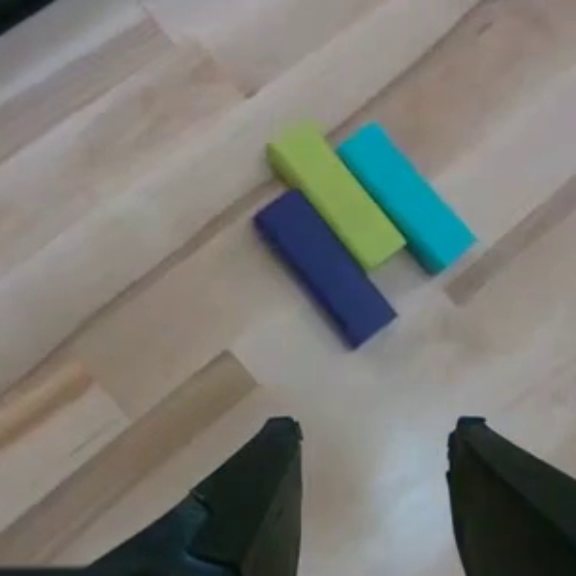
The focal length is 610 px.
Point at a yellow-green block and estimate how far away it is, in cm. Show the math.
Location: (305, 160)
Endpoints: (283, 131), (384, 261)
Apparent size = √((384 - 283)² + (261 - 131)²) = 165 px
Real size ≈ 7.6 cm
Distance from the camera = focal length · real size / apparent size = 610 · 7.6 / 165 = 28.1 cm
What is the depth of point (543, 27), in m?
0.32
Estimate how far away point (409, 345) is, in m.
0.29
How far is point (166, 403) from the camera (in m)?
0.27
